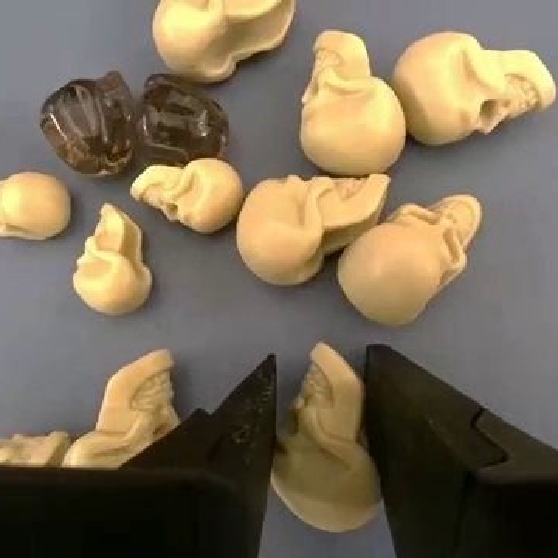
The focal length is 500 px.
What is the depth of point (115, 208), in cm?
11.3
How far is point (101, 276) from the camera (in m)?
0.105
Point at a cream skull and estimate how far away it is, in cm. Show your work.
Pixel: (465, 86)
Opposite edges: (455, 32), (490, 130)
Span in pixels = √((490 − 455)² + (130 − 32)²) = 104 px
True span ≈ 2.1 cm
Distance from the camera = focal length × true span ÷ span in pixels = 500 × 2.1 ÷ 104 = 10.1 cm
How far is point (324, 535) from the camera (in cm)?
10.3
